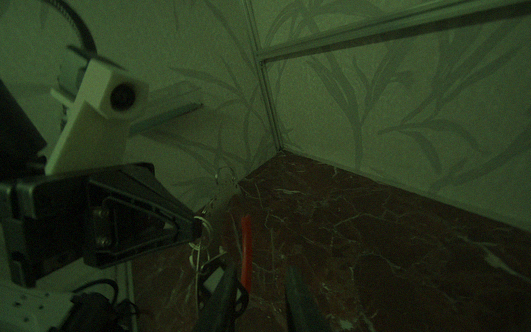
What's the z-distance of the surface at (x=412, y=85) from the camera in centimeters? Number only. 43.3
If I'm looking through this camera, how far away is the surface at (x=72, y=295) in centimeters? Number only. 34.5
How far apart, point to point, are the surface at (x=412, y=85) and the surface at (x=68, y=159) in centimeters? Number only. 60.0
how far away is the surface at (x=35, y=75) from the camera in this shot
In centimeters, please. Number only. 44.9
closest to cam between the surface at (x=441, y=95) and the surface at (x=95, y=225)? surface at (x=95, y=225)
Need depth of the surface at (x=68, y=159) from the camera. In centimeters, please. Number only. 13.2
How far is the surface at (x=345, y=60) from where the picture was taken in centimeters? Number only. 51.8
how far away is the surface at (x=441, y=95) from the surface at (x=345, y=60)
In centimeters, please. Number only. 23.3
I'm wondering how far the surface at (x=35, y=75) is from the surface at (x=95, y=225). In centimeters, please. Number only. 58.2
